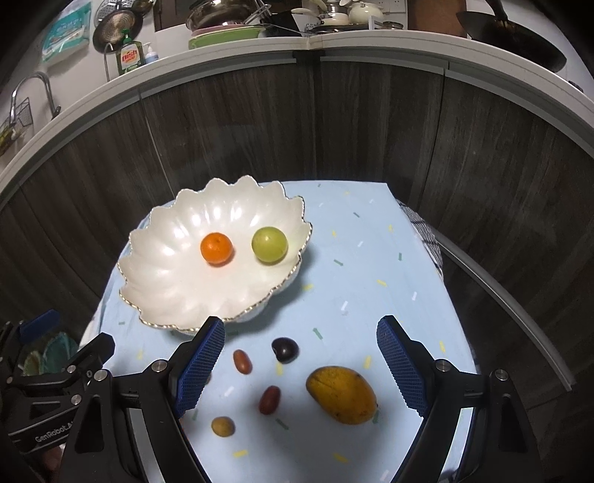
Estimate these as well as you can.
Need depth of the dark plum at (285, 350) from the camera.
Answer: Looks like 22.4 centimetres.
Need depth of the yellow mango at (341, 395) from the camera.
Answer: Looks like 17.6 centimetres.
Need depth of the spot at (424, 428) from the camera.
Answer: Looks like 4.4 centimetres.
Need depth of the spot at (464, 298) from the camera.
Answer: Looks like 40.6 centimetres.
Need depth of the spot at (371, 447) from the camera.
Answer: Looks like 15.8 centimetres.
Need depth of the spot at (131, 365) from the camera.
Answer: Looks like 21.9 centimetres.
